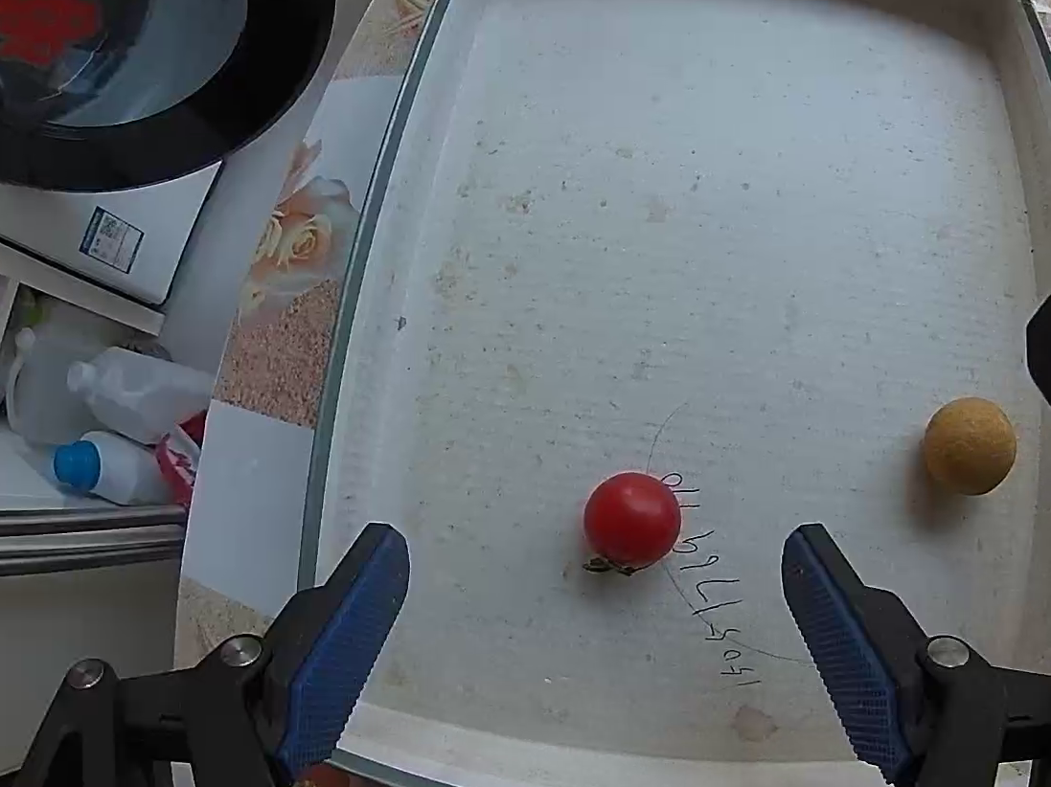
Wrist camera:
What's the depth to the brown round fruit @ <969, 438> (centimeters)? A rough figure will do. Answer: 13 centimeters.
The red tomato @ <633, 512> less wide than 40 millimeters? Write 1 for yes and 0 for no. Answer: 1
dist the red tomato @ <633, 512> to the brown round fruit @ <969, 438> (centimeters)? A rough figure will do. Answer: 9 centimeters.
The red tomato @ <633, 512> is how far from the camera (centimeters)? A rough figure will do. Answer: 13 centimeters.
